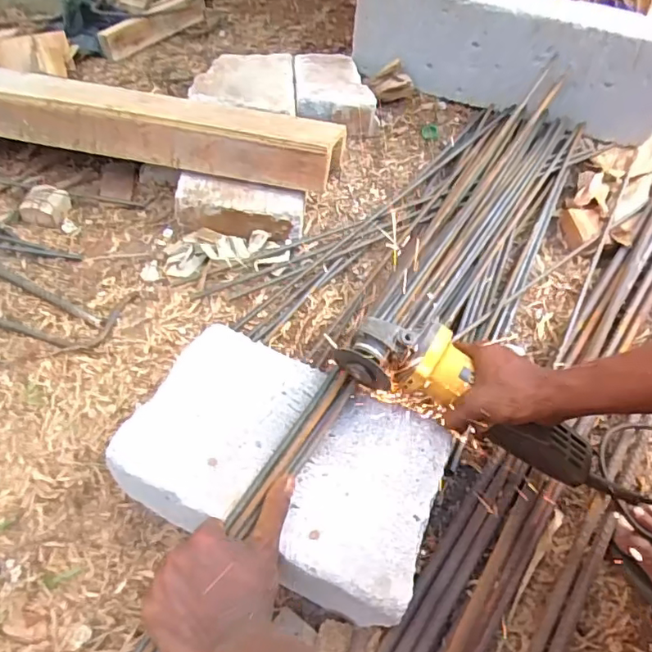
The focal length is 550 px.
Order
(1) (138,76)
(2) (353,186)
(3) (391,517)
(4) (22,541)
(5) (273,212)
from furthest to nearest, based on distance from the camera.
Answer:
(1) (138,76), (2) (353,186), (5) (273,212), (4) (22,541), (3) (391,517)

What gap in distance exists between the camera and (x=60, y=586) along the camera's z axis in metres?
0.555

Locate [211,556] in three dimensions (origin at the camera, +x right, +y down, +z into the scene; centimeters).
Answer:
(-9.3, 18.8, 44.7)

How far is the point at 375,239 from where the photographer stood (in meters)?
0.885

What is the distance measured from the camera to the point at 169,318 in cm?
80.2

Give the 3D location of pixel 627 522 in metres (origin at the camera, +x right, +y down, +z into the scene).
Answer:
(0.327, 0.213, 0.596)

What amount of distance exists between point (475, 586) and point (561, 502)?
166 millimetres

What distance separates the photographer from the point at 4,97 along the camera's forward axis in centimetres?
91.3

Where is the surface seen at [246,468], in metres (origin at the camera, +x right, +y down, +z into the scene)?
(-0.079, 0.140, 0.542)

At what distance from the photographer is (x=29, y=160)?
101.8cm

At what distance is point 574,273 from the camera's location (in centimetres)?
90.4

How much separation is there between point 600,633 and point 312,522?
31.6 centimetres

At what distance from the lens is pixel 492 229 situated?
889 mm

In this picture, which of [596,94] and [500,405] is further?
[596,94]

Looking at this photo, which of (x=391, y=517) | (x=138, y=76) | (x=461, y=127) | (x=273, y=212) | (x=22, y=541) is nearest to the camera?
(x=391, y=517)

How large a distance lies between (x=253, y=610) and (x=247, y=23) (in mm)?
1446

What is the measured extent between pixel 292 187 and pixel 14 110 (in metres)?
0.484

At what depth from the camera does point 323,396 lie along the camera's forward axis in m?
0.586

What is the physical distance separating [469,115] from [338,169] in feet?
1.076

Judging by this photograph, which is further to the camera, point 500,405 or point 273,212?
point 273,212

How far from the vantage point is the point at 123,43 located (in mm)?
1327

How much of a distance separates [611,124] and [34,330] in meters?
1.108

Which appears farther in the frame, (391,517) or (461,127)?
(461,127)
